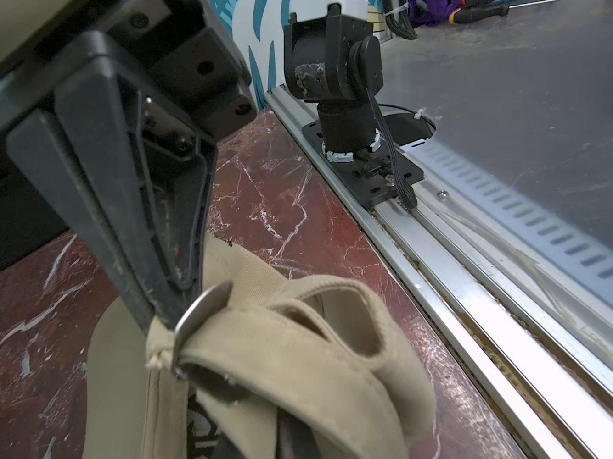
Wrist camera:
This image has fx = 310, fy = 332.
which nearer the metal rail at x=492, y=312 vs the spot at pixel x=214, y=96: spot at pixel x=214, y=96
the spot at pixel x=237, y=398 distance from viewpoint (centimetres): 7.3
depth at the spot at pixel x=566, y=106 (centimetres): 36.6
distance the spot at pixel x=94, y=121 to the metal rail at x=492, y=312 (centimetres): 25.9
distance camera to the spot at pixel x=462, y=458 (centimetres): 18.8
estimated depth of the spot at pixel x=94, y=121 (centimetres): 8.3
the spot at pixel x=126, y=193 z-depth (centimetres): 8.6
